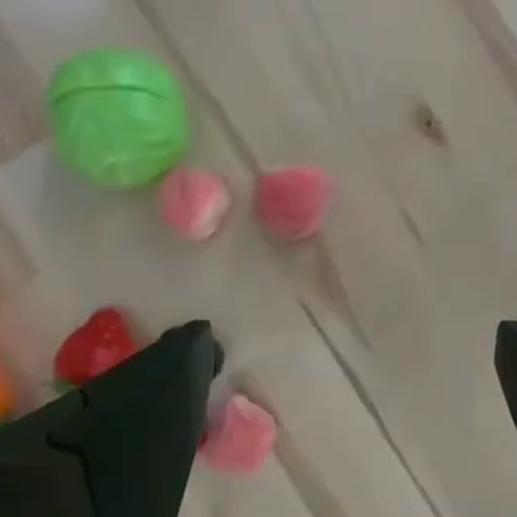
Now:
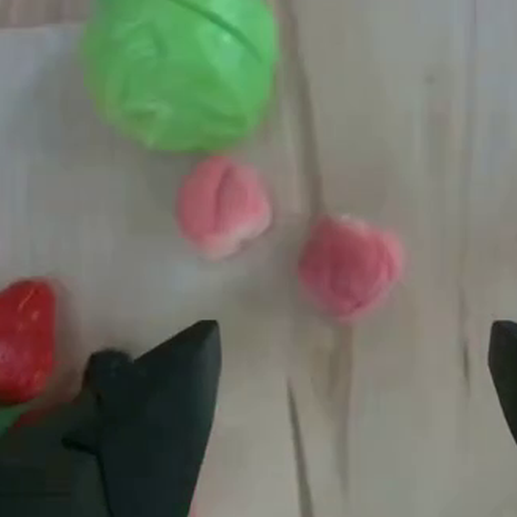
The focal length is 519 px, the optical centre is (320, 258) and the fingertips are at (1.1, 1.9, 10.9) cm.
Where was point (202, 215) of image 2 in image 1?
[181, 213]
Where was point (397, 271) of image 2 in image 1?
[327, 187]
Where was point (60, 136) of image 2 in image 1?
[74, 210]
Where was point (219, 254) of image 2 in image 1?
[207, 233]
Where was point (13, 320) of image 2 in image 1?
[101, 335]
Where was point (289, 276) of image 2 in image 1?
[259, 225]
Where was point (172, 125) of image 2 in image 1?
[132, 165]
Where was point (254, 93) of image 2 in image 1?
[171, 119]
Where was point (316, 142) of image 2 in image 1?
[235, 129]
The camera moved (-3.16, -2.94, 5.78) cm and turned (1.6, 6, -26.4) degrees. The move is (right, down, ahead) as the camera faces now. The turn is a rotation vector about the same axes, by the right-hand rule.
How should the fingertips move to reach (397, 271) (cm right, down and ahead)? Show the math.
Same point in image 1: (327, 187)
Lens distortion: small
With the camera's turn undone = (327, 187) rotated by (-1.6, -6, 26.4) degrees = (302, 199)
Shift in x = 302 - 397 = -95 px
Pixels from centre = 302 - 320 = -18 px
Depth = (focal length · move right - pixels from centre · move ahead) / shift = (519 · (-3.16) - (-18) · 5.78) / (-95) = (-1640.04 - (-104.04)) / (-95) = -1536 / (-95) = 16.2 cm
Right of the camera = (x - centre x) · depth / focal length = (397 - 320) · 16.2 / 519 = 2.4 cm
Down from the camera = (y - centre y) · depth / focal length = (271 - 258) · 16.2 / 519 = 0.4 cm
From the fingertips = (right, down, depth) - fingertips = (2.4, 0.4, 16.2) - (1.1, 1.9, 10.9) = (1.3, -1.5, 5.3) cm
Would closing now pinch that exact spot? no
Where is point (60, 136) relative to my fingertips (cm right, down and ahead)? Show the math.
Same point in image 1: (74, 210)
Lens distortion: small
With the camera's turn undone = (74, 210) rotated by (-1.6, -6, 26.4) degrees = (54, 100)
Shift in y = 100 - 136 = -36 px
Pixels from centre = 100 - 258 = -158 px
Depth = (focal length · move down - pixels from centre · move ahead) / shift = (519 · (-2.94) - (-158) · 5.78) / (-36) = (-1525.86 - (-913.24)) / (-36) = -612.62 / (-36) = 17.0 cm
Right of the camera ≈ -8.6 cm
Down from the camera ≈ -4.1 cm
From the fingertips = (right, down, depth) - fingertips = (-8.6, -4.1, 17.0) - (1.1, 1.9, 10.9) = (-9.7, -6.0, 6.1) cm
Would closing now pinch that exact spot? no
